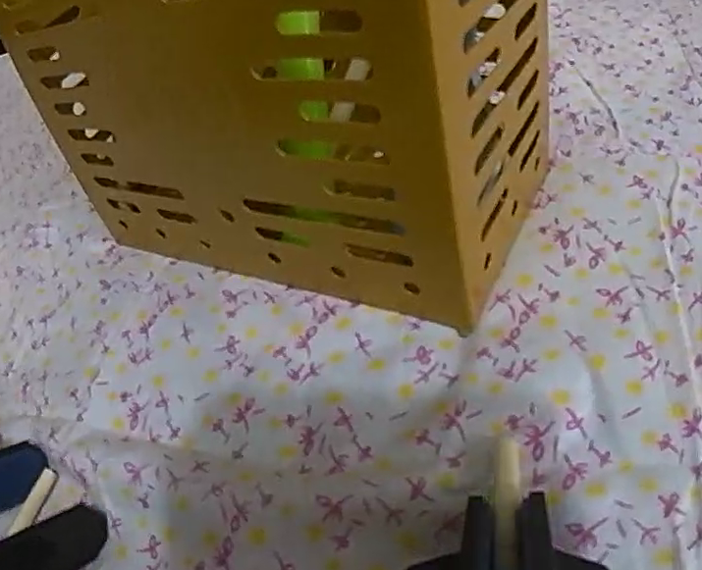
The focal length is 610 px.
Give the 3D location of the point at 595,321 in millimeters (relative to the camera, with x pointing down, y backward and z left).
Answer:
(9, -149, -64)

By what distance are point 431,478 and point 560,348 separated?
0.047m

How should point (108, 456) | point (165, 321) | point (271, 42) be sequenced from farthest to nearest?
point (165, 321), point (108, 456), point (271, 42)

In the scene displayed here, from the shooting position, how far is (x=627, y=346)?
0.141m

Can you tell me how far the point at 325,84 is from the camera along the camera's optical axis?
122mm

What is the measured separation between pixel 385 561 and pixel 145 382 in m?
0.094

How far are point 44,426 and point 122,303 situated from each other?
0.050 m

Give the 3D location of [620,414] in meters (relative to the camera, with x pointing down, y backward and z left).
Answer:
(0.030, -0.130, -0.063)

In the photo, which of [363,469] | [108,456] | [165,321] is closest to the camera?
[363,469]

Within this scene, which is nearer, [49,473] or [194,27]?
[194,27]

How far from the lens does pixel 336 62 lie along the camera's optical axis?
0.121m

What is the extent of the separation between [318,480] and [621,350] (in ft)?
0.271

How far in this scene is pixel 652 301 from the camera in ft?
0.485

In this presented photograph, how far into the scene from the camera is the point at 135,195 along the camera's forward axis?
19.6cm

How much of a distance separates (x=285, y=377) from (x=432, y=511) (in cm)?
5.7

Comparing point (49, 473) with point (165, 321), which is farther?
point (165, 321)

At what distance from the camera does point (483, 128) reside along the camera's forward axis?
0.134 meters

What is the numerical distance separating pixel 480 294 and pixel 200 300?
0.298 feet

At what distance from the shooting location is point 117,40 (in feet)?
0.460

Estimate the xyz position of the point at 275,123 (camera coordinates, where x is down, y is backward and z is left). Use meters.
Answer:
(-0.037, -0.137, 0.019)

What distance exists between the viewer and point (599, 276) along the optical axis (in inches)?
6.25

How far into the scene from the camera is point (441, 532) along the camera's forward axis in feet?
0.408

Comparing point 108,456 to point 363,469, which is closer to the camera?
point 363,469
